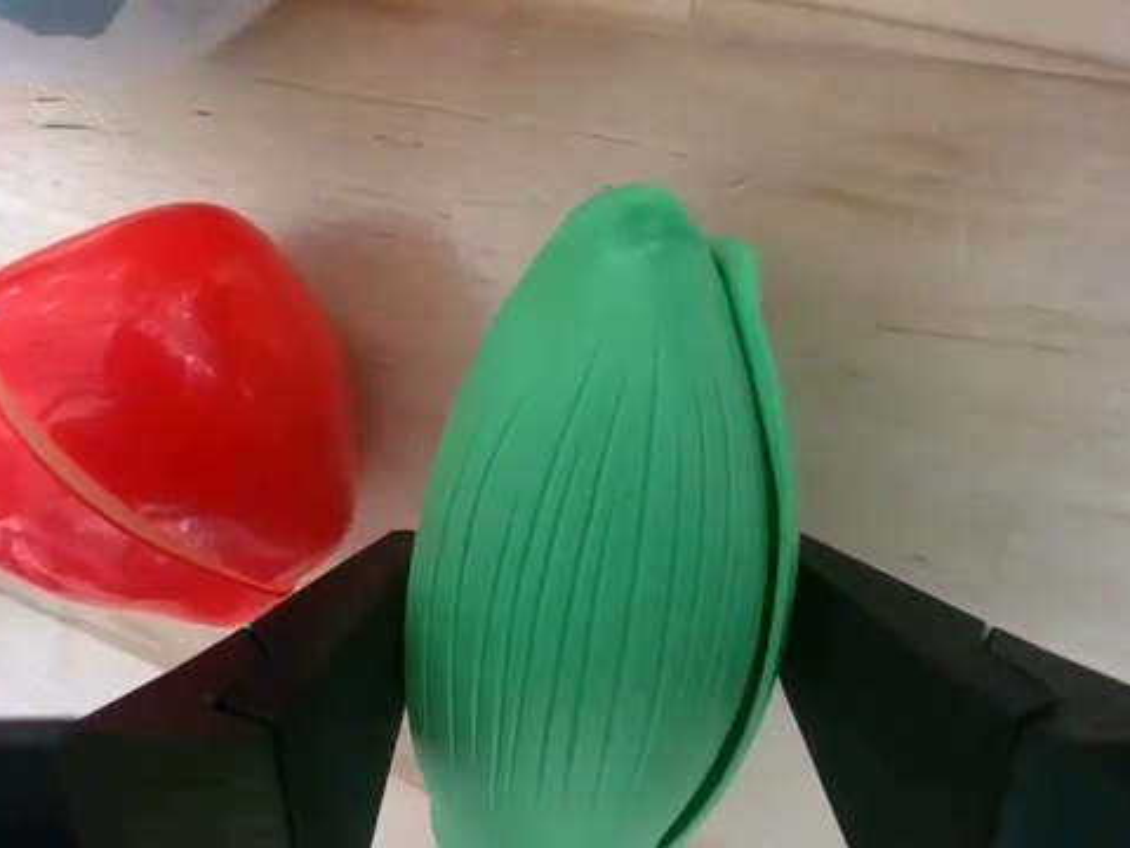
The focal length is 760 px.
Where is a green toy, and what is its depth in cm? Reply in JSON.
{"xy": [608, 542], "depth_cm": 7.7}
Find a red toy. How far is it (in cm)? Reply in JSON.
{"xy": [130, 425], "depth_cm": 9.0}
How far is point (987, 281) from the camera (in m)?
0.096
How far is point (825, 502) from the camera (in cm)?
10.9
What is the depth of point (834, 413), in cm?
10.6
